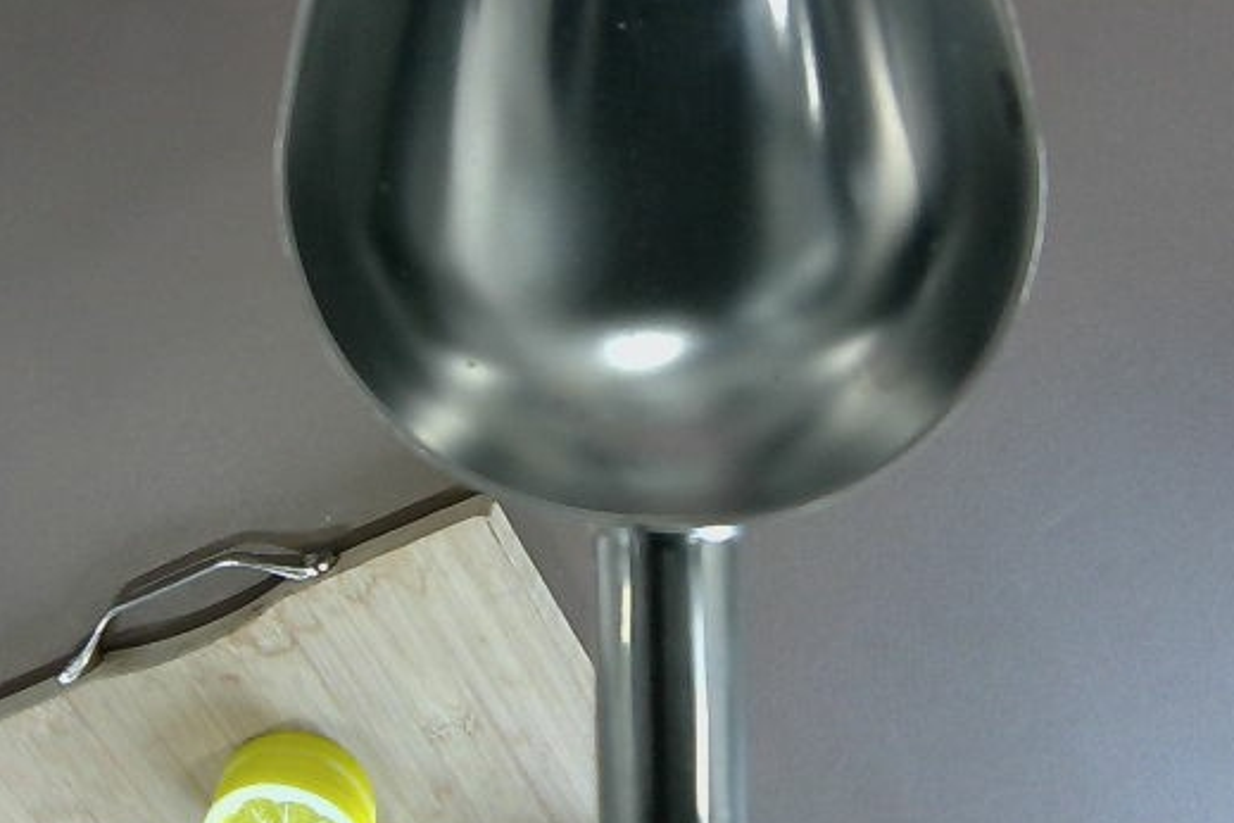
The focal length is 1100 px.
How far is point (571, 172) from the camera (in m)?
0.131
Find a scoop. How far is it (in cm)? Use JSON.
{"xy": [664, 153], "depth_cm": 13.2}
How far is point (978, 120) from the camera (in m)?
0.135
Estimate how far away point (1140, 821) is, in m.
0.415
